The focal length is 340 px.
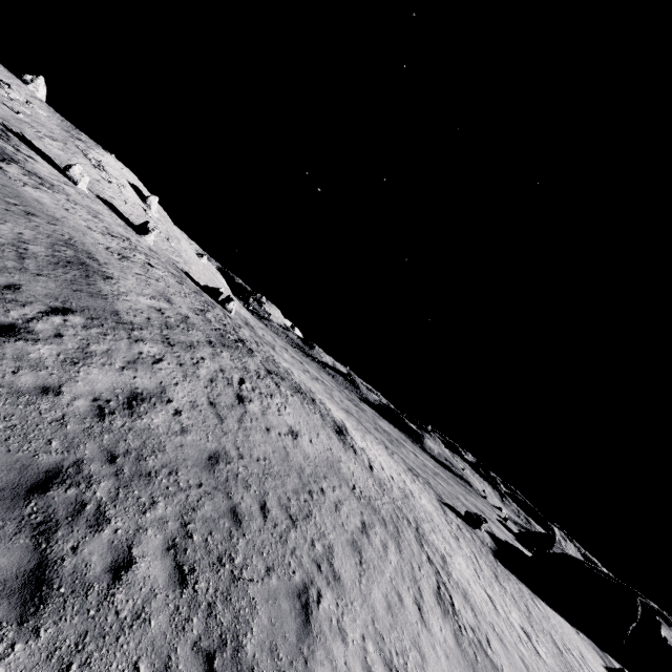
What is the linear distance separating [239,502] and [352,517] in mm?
5943

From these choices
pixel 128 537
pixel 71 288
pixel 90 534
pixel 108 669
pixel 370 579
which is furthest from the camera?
pixel 71 288

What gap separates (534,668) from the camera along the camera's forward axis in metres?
15.8

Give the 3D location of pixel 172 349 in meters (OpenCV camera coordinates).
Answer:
(-6.42, 0.52, 13.22)

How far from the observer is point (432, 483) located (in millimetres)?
41219

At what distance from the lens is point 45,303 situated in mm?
9578

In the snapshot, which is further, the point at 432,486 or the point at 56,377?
the point at 432,486

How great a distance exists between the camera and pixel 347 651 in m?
7.30

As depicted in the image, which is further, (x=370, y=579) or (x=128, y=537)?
(x=370, y=579)

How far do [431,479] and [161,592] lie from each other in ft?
150

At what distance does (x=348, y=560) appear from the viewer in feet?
33.6

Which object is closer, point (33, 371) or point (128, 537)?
point (128, 537)

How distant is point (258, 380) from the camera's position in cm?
1861

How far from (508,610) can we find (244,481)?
2066 centimetres

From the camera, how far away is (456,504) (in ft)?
131

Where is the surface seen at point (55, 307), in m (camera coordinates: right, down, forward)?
(-8.17, -0.84, 9.77)

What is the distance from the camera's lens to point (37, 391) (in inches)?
279

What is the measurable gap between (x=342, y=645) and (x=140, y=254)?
1073 inches

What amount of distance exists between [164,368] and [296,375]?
2279cm

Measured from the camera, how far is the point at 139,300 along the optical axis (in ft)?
50.2

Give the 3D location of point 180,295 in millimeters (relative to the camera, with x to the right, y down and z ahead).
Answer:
(-10811, -2803, 23297)

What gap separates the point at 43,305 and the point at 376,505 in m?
15.0

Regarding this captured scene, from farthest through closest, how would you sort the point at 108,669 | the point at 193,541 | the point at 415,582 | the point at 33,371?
1. the point at 415,582
2. the point at 33,371
3. the point at 193,541
4. the point at 108,669
